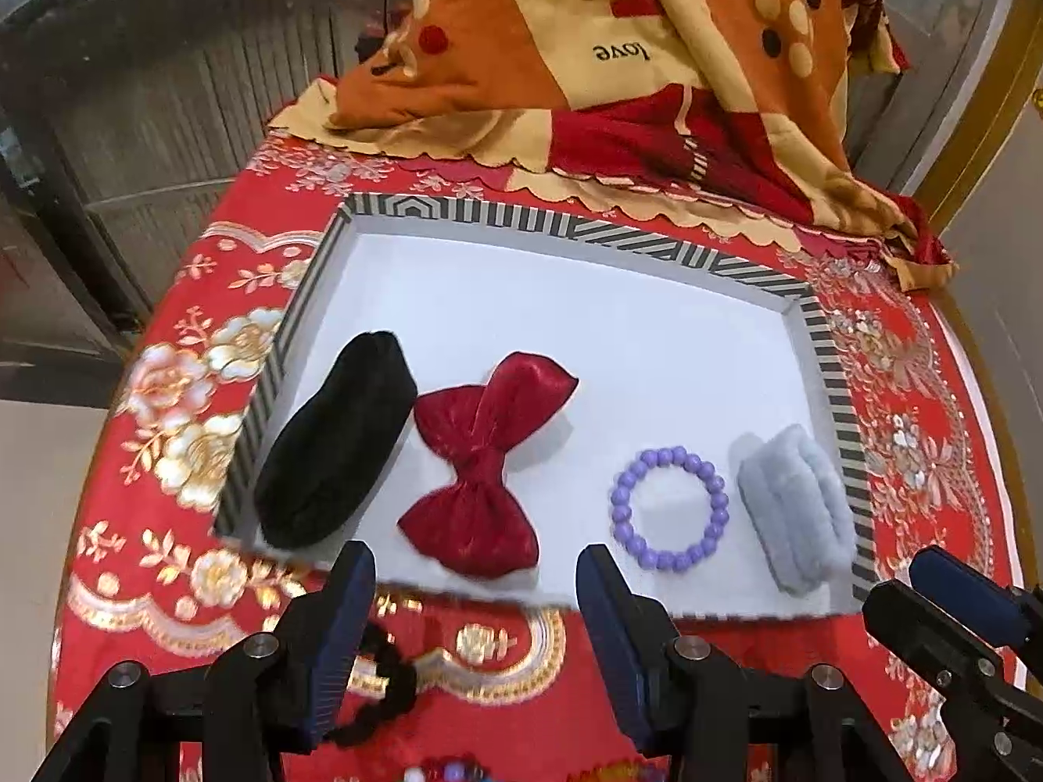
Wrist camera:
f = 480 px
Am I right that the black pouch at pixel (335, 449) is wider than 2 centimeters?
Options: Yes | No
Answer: Yes
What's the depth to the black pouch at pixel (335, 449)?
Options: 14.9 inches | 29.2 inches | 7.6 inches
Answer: 7.6 inches
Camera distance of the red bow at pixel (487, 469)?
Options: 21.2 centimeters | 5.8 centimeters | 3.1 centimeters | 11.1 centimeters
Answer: 21.2 centimeters
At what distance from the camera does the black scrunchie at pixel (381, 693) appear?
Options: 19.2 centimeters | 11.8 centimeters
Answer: 19.2 centimeters
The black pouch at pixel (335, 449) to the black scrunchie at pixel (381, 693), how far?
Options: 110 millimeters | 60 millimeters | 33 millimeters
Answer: 110 millimeters
